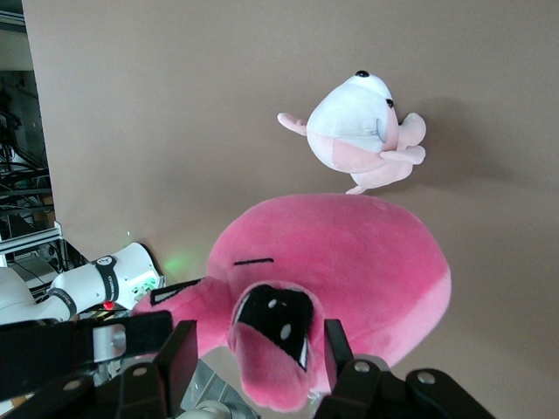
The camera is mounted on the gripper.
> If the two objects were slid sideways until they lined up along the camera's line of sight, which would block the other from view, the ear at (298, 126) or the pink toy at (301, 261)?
the pink toy
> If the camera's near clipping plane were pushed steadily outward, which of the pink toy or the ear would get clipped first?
the pink toy
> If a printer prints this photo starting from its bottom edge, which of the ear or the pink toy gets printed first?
the pink toy
